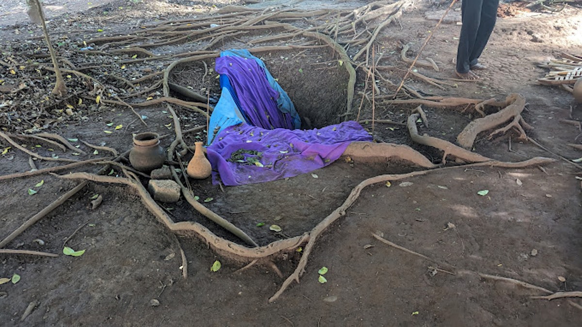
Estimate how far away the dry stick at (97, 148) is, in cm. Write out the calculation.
Edge pixels: (80, 141), (119, 153)
Physical span ≈ 41.1 cm
Apparent span = √((119 − 80)² + (153 − 141)²) = 41 px
Focal length ≈ 360 px
Depth = focal length × physical span / apparent span = 360 × 41.1 / 41 = 360.9 cm
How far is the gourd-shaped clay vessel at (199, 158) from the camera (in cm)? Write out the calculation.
Edge pixels: (199, 141), (199, 179)
Physical span ≈ 34.2 cm
Apparent span = 179 − 141 = 38 px
Depth = focal length × physical span / apparent span = 360 × 34.2 / 38 = 324.0 cm
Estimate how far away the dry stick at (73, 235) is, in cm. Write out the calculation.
Edge pixels: (87, 221), (63, 247)
Physical span ≈ 25.8 cm
Apparent span = √((87 − 63)² + (247 − 221)²) = 35 px
Depth = focal length × physical span / apparent span = 360 × 25.8 / 35 = 265.4 cm
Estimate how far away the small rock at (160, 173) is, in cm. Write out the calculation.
Edge pixels: (150, 174), (171, 173)
Physical span ≈ 19.0 cm
Apparent span = √((171 − 150)² + (174 − 173)²) = 21 px
Depth = focal length × physical span / apparent span = 360 × 19.0 / 21 = 325.7 cm
